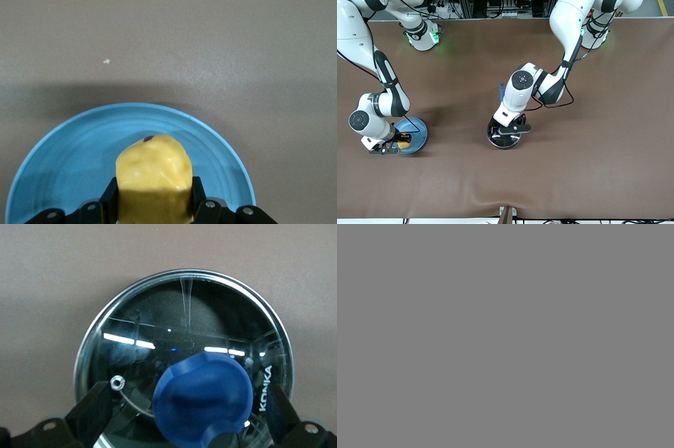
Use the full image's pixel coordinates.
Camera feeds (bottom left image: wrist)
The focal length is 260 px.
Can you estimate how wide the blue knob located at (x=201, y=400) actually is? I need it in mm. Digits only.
60
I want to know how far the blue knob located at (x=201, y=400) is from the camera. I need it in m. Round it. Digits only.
0.15
